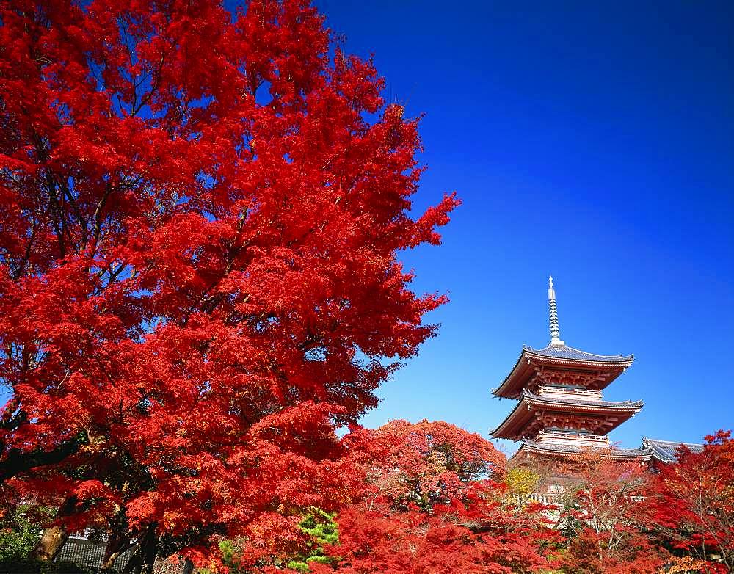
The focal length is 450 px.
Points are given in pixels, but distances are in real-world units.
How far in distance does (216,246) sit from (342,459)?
3.99m

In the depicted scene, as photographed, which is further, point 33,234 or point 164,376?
point 33,234

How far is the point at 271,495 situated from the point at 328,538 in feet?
35.8

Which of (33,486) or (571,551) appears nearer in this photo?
(33,486)

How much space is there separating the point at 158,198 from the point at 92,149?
150cm

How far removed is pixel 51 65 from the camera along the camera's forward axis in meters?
6.88

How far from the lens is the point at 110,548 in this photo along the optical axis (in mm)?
8516

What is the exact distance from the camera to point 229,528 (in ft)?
21.4

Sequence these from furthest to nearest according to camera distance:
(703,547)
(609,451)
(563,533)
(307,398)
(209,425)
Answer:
(609,451) > (563,533) > (703,547) > (307,398) > (209,425)

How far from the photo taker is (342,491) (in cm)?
672

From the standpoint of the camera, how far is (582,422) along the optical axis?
2805cm

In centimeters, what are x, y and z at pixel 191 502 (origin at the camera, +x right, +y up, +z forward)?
(-242, -297, 622)

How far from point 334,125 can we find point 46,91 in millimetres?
4223

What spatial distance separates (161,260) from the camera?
671 cm

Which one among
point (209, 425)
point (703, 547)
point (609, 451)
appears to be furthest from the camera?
point (609, 451)

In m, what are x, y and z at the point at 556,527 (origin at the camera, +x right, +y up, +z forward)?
(7.82, -9.91, 18.59)

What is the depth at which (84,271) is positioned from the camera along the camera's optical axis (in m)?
6.73

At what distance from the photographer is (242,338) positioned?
6.27 m

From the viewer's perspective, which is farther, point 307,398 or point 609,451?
point 609,451

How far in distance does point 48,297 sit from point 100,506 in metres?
3.37

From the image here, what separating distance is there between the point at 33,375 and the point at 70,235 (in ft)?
8.64

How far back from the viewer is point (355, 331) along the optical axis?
754cm

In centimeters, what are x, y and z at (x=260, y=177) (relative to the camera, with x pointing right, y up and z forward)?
(-167, 171, 704)
